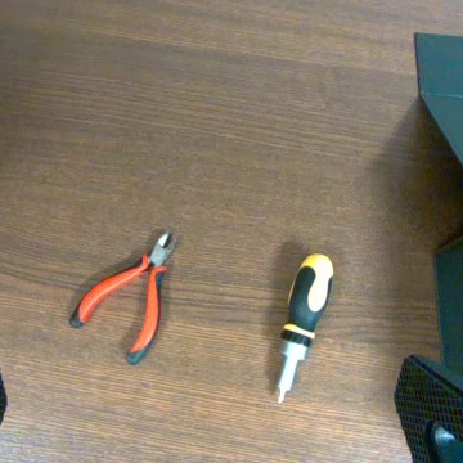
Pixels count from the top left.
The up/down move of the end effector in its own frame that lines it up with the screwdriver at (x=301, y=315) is 0.129 m down.
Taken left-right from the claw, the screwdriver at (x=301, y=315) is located 0.077 m right.
